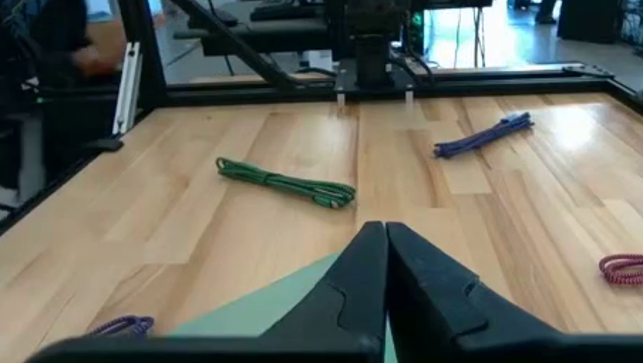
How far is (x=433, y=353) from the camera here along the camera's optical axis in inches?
2.72

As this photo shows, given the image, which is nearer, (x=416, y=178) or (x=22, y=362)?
(x=22, y=362)

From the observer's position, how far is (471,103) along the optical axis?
2.232ft

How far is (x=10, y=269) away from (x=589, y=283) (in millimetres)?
454

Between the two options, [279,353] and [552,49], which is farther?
[552,49]

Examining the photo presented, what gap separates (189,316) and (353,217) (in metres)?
0.167

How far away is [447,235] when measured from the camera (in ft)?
1.273

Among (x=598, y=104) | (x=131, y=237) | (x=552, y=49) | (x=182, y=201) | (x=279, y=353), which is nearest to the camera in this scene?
(x=279, y=353)

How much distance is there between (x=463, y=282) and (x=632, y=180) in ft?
1.553

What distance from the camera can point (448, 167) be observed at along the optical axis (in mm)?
500

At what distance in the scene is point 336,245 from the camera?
38.9 centimetres

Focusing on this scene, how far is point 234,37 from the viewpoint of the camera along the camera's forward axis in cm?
71.0

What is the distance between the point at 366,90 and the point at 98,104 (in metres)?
0.434

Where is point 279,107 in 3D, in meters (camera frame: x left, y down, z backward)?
(0.065, -0.116, -0.720)

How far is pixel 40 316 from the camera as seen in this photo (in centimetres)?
34.2

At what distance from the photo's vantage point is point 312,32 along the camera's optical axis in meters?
1.027

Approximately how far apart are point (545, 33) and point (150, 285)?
5354 millimetres

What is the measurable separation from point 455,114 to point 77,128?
60.5cm

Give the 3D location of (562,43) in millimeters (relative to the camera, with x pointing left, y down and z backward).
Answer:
(-2429, -1387, -4413)

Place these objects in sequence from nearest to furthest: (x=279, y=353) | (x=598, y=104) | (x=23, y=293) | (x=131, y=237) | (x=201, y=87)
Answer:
(x=279, y=353), (x=23, y=293), (x=131, y=237), (x=598, y=104), (x=201, y=87)

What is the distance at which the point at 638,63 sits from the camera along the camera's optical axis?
370.1 cm

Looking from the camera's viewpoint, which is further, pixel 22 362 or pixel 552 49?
pixel 552 49

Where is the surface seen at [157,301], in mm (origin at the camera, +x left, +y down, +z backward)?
(119, 87, -347)
